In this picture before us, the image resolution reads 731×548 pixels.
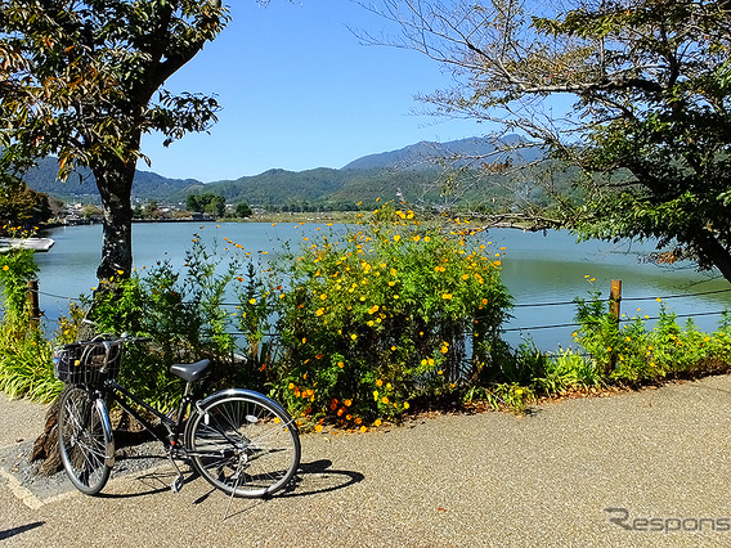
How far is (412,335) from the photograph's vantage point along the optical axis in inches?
189

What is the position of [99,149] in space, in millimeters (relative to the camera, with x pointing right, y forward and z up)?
(-1529, 3372, 714)

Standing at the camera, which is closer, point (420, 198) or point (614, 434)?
point (614, 434)

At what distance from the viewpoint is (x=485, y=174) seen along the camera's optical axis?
26.5ft

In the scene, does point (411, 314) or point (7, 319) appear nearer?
point (411, 314)

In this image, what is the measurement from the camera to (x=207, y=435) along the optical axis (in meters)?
3.48

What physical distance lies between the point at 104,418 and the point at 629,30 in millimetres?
7004

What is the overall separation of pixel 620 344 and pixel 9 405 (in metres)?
5.71

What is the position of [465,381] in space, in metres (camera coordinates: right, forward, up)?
(0.87, 5.17, -0.94)

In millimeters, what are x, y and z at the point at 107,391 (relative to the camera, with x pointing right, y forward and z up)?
(-1538, 3495, -702)

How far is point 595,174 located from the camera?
7891 mm

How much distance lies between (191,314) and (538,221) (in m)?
4.86

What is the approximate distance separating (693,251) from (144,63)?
7.10m

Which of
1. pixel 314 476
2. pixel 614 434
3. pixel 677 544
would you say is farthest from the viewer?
pixel 614 434

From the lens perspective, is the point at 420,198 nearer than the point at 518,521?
No

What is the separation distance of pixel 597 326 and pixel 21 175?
513 cm

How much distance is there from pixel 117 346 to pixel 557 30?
6.08 metres

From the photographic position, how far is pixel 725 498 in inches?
134

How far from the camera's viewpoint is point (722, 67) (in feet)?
20.1

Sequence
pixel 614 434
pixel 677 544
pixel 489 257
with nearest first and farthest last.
pixel 677 544
pixel 614 434
pixel 489 257

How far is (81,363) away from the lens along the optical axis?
3347mm

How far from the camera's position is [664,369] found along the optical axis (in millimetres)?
5770

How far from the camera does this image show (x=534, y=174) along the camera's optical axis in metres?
8.04
